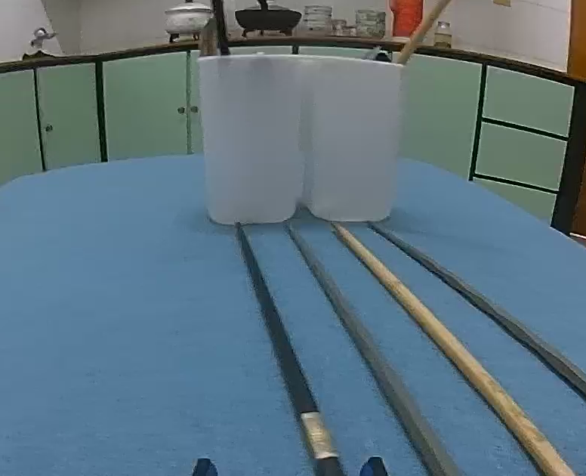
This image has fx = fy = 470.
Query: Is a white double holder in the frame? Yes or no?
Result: yes
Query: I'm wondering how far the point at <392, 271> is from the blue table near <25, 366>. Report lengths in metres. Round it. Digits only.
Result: 0.20
